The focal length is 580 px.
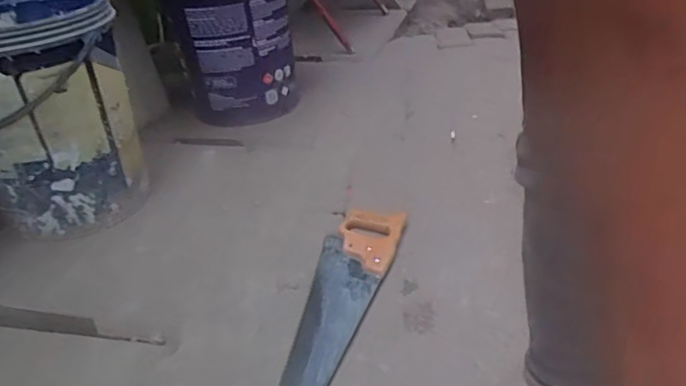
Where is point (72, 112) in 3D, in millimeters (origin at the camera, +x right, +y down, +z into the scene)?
(-426, -126, 934)

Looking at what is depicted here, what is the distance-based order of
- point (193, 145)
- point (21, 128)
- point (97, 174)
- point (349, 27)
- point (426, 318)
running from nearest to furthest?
point (426, 318)
point (21, 128)
point (97, 174)
point (193, 145)
point (349, 27)

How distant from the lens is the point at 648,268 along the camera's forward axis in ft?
0.932

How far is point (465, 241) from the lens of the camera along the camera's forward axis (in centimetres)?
95.3

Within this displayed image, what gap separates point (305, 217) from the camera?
3.448 feet

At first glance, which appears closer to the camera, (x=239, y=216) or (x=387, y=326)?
(x=387, y=326)

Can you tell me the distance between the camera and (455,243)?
0.952m

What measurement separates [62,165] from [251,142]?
430mm

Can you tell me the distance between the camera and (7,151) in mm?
924

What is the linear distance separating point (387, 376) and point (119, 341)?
0.376 metres

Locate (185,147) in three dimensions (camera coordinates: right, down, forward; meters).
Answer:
(-0.362, -0.105, 1.355)

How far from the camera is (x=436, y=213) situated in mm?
1022

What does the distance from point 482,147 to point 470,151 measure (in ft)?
0.103

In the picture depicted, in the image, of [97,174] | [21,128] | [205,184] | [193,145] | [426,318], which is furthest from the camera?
[193,145]

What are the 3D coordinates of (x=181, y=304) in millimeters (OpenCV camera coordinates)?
(-236, 165, 852)

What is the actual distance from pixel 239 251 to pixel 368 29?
3.841 feet

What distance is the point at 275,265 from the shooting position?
923 millimetres

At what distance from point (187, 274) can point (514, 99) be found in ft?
2.810

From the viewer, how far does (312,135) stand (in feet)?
4.322

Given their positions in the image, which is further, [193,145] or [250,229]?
[193,145]

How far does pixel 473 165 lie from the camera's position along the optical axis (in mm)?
1169

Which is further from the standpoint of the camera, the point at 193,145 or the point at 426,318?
the point at 193,145

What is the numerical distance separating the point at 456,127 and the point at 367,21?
31.57 inches
